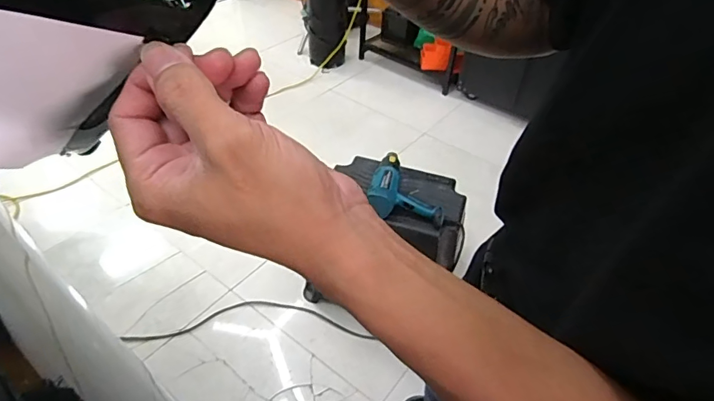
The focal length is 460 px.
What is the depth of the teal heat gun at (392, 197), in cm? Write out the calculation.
Edge pixels: (383, 157), (439, 226)
Actual size ≈ 23.9 cm
Size in the image = √((439 - 383)² + (226 - 157)²) = 89 px
Distance = focal length · actual size / size in the image = 460 · 23.9 / 89 = 123.5 cm
